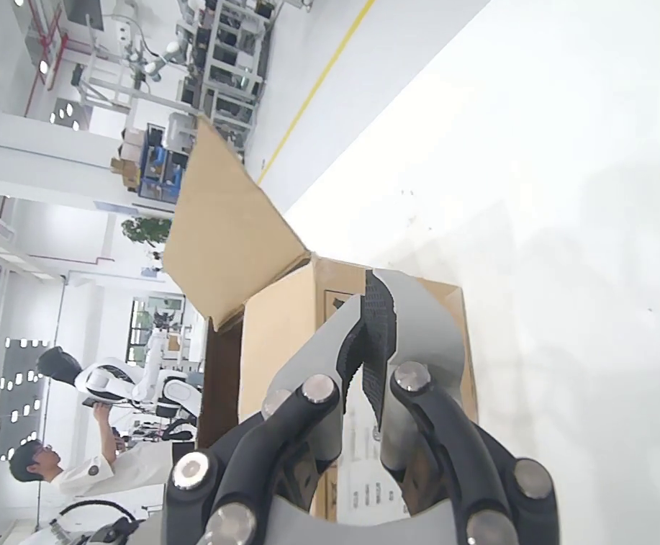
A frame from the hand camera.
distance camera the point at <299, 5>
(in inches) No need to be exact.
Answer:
Around 132 in.
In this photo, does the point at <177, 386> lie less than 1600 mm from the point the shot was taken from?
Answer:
no
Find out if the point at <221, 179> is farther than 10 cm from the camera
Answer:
yes
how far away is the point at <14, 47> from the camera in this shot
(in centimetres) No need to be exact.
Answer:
It's roughly 646 cm from the lens.
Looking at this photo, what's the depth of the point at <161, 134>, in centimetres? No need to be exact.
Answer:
Approximately 655 cm.
